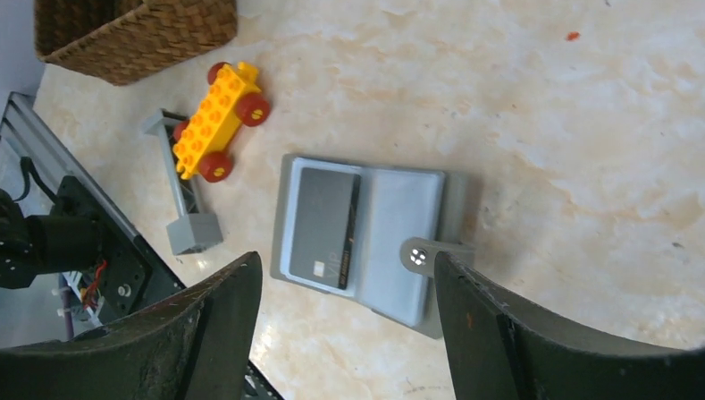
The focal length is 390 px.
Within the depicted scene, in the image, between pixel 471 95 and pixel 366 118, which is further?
pixel 366 118

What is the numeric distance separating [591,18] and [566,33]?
14mm

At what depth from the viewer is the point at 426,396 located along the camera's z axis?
0.26 metres

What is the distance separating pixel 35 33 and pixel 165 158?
0.602 feet

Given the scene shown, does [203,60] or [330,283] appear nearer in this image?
[330,283]

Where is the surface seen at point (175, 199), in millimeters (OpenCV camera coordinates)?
(-163, -1, 359)

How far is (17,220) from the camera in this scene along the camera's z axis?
36.0 cm

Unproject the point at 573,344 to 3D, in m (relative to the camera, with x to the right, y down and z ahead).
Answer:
(0.037, 0.025, 0.064)

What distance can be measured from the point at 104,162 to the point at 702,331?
0.55m

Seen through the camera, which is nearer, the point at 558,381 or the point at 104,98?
the point at 558,381

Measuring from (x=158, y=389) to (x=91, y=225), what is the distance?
1.438 feet

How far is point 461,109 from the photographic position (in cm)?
25.8

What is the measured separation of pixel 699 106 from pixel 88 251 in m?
0.53

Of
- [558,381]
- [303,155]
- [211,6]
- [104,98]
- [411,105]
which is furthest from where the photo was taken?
[104,98]

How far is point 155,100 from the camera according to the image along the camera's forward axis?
1.366 feet

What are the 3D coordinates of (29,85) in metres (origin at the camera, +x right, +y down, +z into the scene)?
(-0.482, -0.171, 0.581)

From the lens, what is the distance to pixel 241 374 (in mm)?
121

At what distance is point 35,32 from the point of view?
0.38 m

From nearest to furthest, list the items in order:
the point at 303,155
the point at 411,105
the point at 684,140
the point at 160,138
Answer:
1. the point at 684,140
2. the point at 411,105
3. the point at 303,155
4. the point at 160,138

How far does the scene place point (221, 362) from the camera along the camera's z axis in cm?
10.2

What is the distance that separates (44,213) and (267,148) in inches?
15.22

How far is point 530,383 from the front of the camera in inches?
2.71

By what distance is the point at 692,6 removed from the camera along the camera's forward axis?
0.20m
